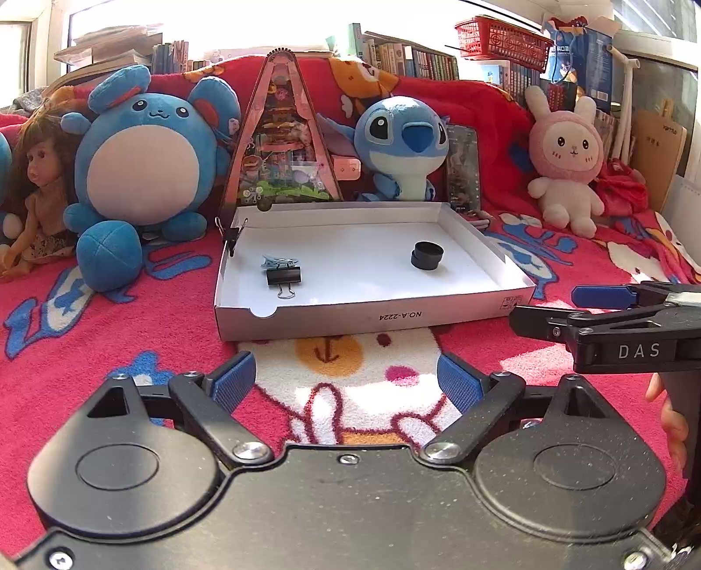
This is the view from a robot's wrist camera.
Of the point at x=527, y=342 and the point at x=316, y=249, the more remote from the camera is the point at x=316, y=249.
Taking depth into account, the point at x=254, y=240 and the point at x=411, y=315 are 224 mm apart.
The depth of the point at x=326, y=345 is 256 mm.
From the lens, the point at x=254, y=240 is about 394 mm away.
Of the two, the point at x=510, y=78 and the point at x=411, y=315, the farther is the point at x=510, y=78.
